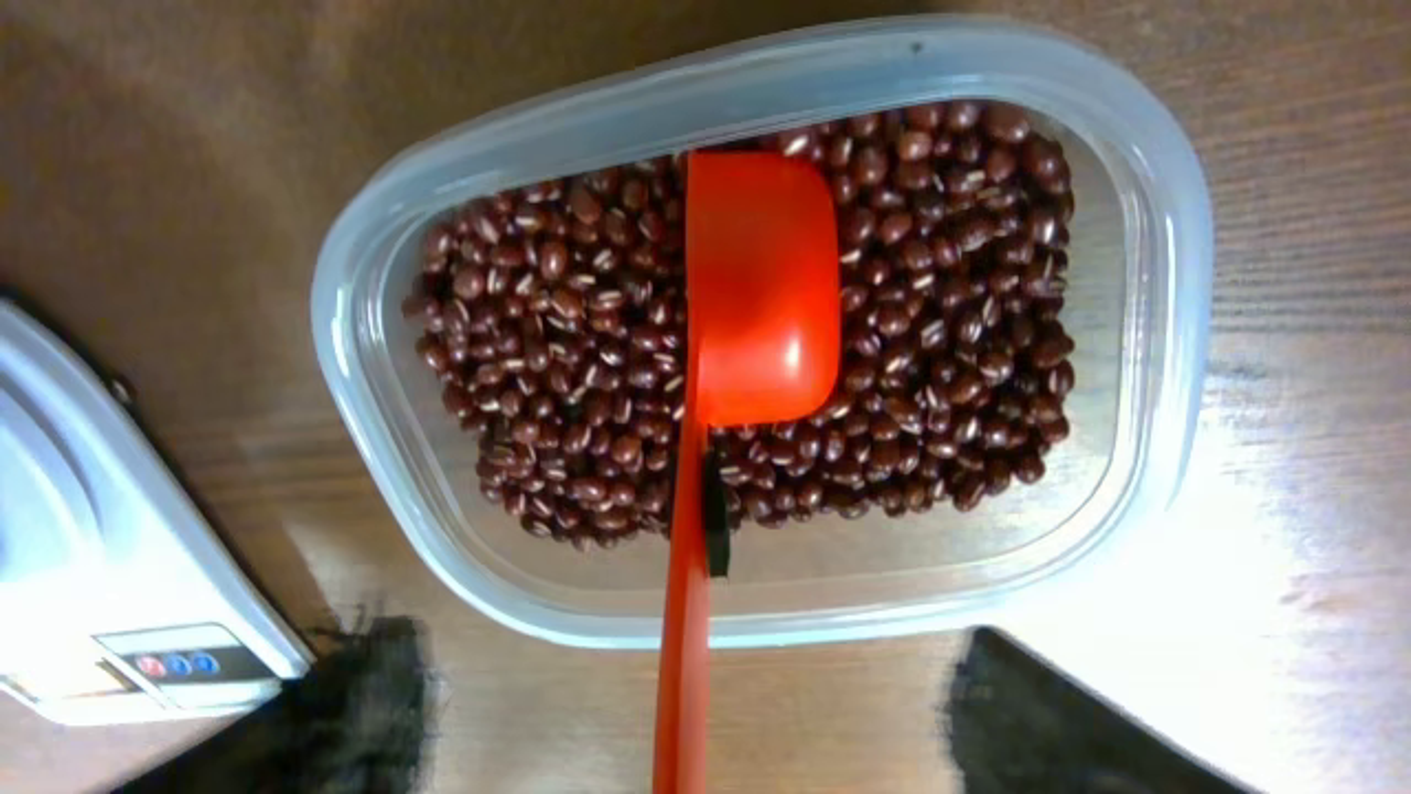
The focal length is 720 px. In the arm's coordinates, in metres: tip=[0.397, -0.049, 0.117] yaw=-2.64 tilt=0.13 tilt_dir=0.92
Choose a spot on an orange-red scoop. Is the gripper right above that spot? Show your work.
Orange-red scoop: at (761, 230)
Spot straight below the gripper: (734, 435)
Offset right in the image ≈ 0.003 m
Offset up in the image ≈ 0.041 m
Image right, in the arm's axes = (cos(yaw), sin(yaw)) = (cos(-2.64), sin(-2.64)) = (-0.877, -0.481)
Image up, in the arm's axes = (-sin(yaw), cos(yaw)) = (0.481, -0.877)
Move = offset right × image right + offset up × image up = 0.003 × (-0.877, -0.481) + 0.041 × (0.481, -0.877) = (0.017, -0.037) m
Target = tip + move = (0.397, -0.049) + (0.017, -0.037) = (0.414, -0.086) m
Length of the move = √(0.017² + (-0.037)²) = 0.041 m
Lined up (within 0.02 m)? 0.041 ≥ 0.02, so no
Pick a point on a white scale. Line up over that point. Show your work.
White scale: at (144, 638)
Spot straight below the gripper: (734, 435)
Offset right in the image ≈ -0.238 m
Offset up in the image ≈ -0.142 m
Image right, in the arm's axes = (cos(yaw), sin(yaw)) = (cos(-2.64), sin(-2.64)) = (-0.877, -0.481)
Image up, in the arm's axes = (-sin(yaw), cos(yaw)) = (0.481, -0.877)
Move = offset right × image right + offset up × image up = -0.238 × (-0.877, -0.481) + (-0.142) × (0.481, -0.877) = (0.140, 0.239) m
Target = tip + move = (0.397, -0.049) + (0.140, 0.239) = (0.537, 0.190) m
Length of the move = √(0.140² + 0.239²) = 0.277 m
Lined up before moving (within 0.02 m)? 0.277 ≥ 0.02, so no
